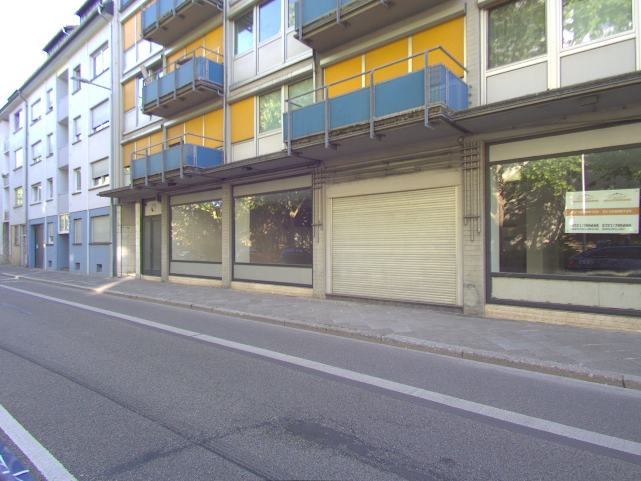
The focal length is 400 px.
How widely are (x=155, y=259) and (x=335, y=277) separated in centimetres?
938

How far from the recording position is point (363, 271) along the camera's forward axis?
9.79 metres

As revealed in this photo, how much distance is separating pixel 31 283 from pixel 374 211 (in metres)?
18.1

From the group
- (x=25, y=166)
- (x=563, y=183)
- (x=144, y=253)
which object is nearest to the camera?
(x=563, y=183)

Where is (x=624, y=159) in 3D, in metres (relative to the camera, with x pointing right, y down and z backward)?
(5.64, -1.46, -7.63)

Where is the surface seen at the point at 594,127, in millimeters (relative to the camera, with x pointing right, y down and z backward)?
(4573, -1834, -6856)

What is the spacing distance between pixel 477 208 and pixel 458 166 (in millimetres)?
952

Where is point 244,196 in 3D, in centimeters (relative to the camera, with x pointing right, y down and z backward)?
(-242, -135, -1256)

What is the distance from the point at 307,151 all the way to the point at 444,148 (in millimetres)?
3049

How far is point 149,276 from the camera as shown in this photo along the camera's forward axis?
1630 centimetres

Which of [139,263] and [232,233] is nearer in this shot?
[232,233]

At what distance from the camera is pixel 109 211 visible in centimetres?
1892

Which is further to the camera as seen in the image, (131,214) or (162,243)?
(131,214)

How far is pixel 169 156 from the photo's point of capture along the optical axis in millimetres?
12762

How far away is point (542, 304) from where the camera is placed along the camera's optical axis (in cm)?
732

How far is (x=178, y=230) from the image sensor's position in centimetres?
1588

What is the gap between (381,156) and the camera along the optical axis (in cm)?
933

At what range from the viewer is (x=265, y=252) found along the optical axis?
19.6m

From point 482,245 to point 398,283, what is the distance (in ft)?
6.81

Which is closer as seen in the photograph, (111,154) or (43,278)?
(111,154)

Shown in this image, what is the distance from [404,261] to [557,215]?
26.0 ft

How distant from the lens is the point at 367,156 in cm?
960

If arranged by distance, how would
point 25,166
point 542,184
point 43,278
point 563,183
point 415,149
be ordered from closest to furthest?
point 415,149, point 542,184, point 563,183, point 43,278, point 25,166
